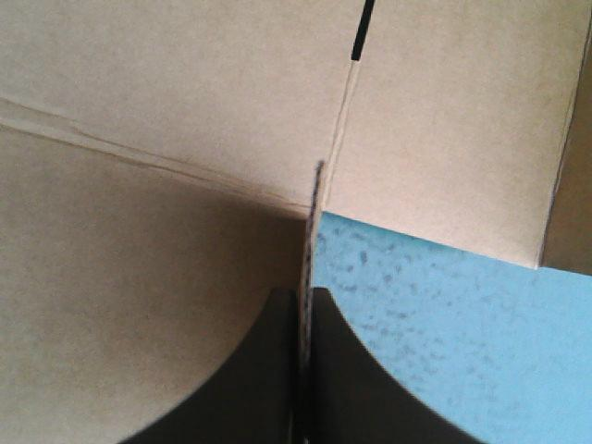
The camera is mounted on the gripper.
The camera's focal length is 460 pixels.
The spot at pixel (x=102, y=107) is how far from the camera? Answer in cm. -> approx. 16.2 cm
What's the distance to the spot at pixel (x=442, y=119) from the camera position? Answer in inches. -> approx. 8.5 in
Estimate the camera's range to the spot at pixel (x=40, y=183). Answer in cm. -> approx. 15.6 cm
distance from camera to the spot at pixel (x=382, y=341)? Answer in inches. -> approx. 8.4 in
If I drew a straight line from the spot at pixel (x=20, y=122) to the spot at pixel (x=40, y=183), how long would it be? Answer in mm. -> approx. 21 mm
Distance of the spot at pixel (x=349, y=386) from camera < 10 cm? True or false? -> true
